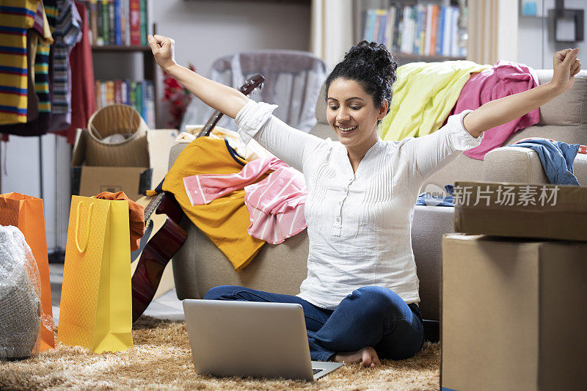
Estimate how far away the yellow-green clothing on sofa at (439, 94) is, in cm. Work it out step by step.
Edges: (380, 137), (490, 66)
Actual size ~ 43.1 cm
Size in pixels = sqrt((490 - 380)**2 + (137 - 66)**2) = 131 px
Focal length ~ 1560 px
Distance = focal length * actual size / size in pixels = 1560 * 43.1 / 131 = 513.3 cm
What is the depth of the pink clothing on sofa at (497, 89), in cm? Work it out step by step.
Edges: (450, 114), (526, 65)
Actual size ~ 28.6 cm
Size in pixels = sqrt((526 - 450)**2 + (114 - 65)**2) = 90 px
Distance = focal length * actual size / size in pixels = 1560 * 28.6 / 90 = 495.7 cm
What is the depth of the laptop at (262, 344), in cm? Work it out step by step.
Edges: (192, 357), (343, 364)
Actual size ~ 37.3 cm
Size in pixels = sqrt((343 - 192)**2 + (364 - 357)**2) = 151 px
Distance = focal length * actual size / size in pixels = 1560 * 37.3 / 151 = 385.4 cm
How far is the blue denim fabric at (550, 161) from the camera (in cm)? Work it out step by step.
Edges: (507, 145), (578, 152)
Actual size ~ 18.8 cm
Size in pixels = sqrt((578 - 507)**2 + (152 - 145)**2) = 71 px
Distance = focal length * actual size / size in pixels = 1560 * 18.8 / 71 = 413.1 cm
